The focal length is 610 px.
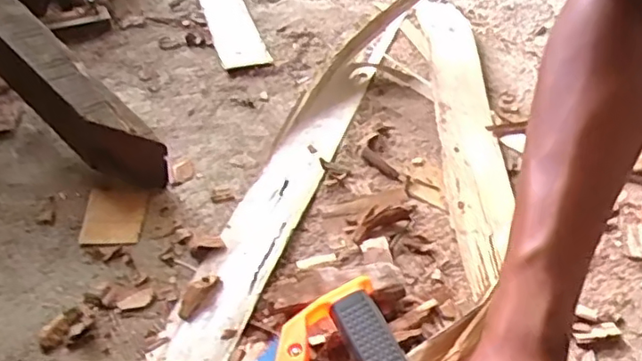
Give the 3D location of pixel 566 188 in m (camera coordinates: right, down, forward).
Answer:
(0.142, 0.005, 0.343)

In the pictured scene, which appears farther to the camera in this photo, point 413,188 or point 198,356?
point 413,188

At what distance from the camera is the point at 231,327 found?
0.51 m

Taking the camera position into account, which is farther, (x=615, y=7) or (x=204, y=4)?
(x=204, y=4)

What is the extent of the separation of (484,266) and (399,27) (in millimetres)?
418

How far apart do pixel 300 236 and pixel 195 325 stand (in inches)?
5.20

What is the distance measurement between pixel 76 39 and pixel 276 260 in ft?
1.46

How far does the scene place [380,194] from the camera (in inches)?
24.50

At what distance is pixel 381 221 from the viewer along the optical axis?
23.16 inches

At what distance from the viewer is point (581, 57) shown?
360mm

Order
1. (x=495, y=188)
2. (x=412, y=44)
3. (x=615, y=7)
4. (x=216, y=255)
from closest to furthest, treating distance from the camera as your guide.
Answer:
(x=615, y=7), (x=216, y=255), (x=495, y=188), (x=412, y=44)

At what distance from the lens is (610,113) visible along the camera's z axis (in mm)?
350

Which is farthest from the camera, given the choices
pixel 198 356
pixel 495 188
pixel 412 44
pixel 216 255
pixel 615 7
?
pixel 412 44

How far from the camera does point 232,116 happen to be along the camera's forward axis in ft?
2.33

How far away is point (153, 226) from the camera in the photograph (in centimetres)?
59.1

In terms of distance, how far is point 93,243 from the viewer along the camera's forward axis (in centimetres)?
57.4

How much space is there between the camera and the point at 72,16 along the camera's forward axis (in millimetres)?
805

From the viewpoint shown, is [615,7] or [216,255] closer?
[615,7]

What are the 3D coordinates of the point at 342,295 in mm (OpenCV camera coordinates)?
(18, 94, 491)

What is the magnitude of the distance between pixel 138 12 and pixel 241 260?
45.5 cm

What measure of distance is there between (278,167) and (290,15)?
12.81 inches

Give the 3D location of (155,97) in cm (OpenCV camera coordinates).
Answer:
(-19.7, -9.9, 73.7)

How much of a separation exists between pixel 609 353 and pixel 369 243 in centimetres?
22.8
